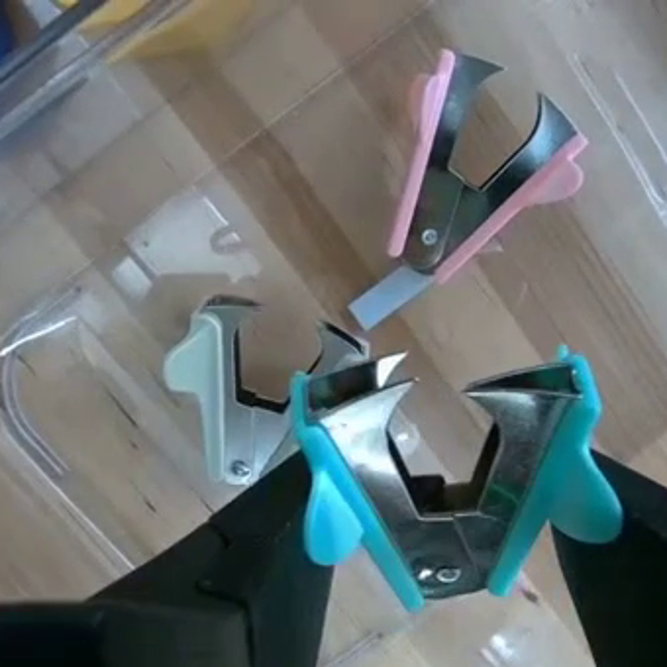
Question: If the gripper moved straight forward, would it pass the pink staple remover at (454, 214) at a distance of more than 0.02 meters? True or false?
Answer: True

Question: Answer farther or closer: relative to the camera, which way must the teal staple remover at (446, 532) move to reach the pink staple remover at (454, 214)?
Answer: Farther

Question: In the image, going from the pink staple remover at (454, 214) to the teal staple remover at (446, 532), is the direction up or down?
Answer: Down

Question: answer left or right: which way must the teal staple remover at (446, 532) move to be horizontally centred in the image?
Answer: Left

